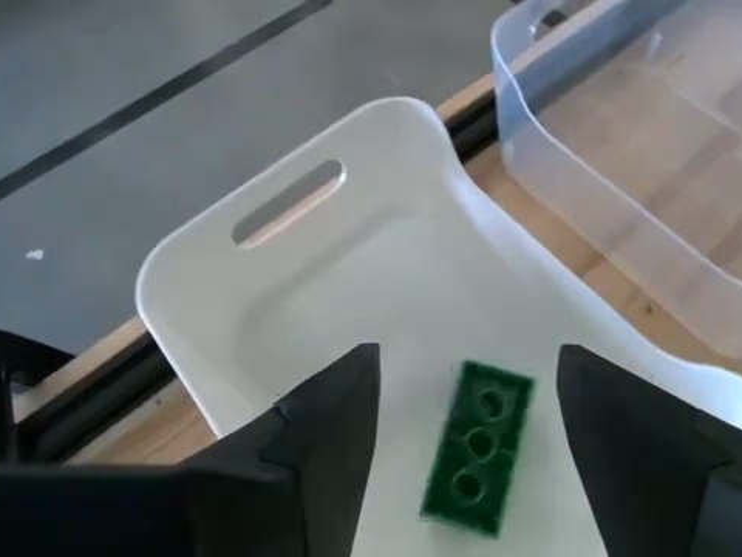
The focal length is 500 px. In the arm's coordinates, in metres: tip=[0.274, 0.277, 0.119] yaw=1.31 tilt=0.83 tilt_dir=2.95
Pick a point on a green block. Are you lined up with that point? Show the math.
Green block: pixel (476, 441)
Spot straight below the gripper: (477, 452)
Gap right in the picture ≈ 0.000 m
Gap up in the picture ≈ 0.004 m
Picture right, in the arm's axes = (cos(yaw), sin(yaw)) = (cos(1.31), sin(1.31)) = (0.258, 0.966)
Picture up, in the arm's axes = (-sin(yaw), cos(yaw)) = (-0.966, 0.258)
Move = gap right * picture right + gap up * picture up = 0.000 * (0.258, 0.966) + 0.004 * (-0.966, 0.258) = (-0.004, 0.001) m
Goal = tip + move = (0.274, 0.277) + (-0.004, 0.001) = (0.270, 0.278) m
Length of the move = sqrt((-0.004)^2 + 0.001^2) = 0.004 m
Lined up (within 0.02 m)? 0.004 < 0.02, so yes
